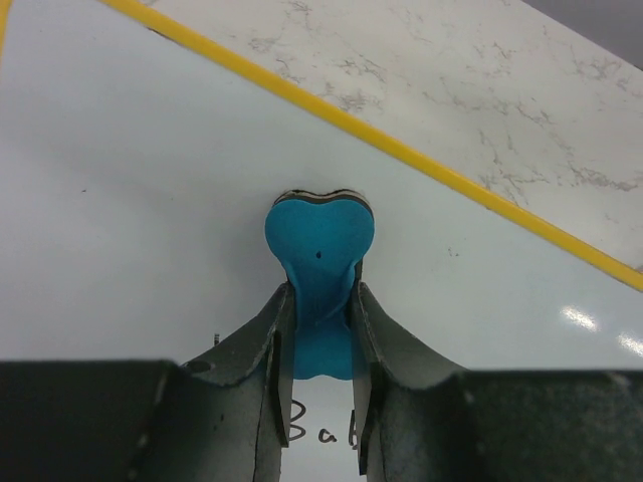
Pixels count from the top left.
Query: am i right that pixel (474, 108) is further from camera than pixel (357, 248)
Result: yes
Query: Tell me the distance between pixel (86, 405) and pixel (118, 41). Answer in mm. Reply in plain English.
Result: Estimated: 144 millimeters.
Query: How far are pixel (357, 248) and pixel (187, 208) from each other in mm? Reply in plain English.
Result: ~72 millimeters
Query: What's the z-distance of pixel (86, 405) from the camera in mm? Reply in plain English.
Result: 32 millimeters from the camera.
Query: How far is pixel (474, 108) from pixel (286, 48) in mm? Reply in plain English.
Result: Just about 205 millimeters.
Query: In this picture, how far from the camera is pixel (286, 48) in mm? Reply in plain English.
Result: It's roughly 380 millimeters from the lens.
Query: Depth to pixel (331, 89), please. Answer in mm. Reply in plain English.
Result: Looks like 380 millimeters.
